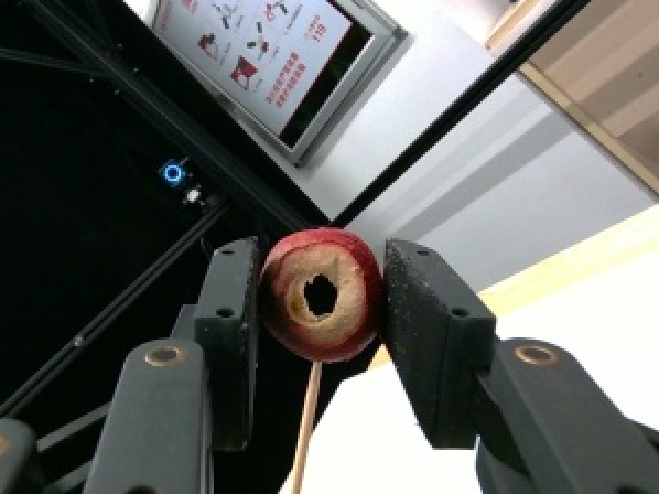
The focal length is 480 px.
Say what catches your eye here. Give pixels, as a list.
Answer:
- cored red fruit slice (322, 294)

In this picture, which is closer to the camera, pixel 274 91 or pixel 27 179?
pixel 27 179

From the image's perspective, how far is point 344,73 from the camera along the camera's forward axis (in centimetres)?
159.3

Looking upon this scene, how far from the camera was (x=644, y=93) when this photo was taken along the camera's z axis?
1.30m

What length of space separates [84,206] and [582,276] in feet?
4.58

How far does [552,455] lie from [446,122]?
119.4 centimetres

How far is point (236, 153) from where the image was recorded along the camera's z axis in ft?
5.50

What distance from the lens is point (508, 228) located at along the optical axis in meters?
1.62

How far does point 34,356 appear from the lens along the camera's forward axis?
1.17 metres

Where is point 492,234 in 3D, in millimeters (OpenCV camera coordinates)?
(538, -41, 1654)

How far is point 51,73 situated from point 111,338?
0.94m

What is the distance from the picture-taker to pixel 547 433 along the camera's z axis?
56mm

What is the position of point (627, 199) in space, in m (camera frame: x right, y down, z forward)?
(0.836, -0.134, 1.436)

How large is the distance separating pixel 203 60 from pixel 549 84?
1.20 m

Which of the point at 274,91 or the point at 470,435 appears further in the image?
the point at 274,91

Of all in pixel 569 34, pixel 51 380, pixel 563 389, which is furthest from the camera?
pixel 569 34

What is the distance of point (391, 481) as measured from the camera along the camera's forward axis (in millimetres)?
387

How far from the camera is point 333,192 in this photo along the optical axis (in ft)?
6.07
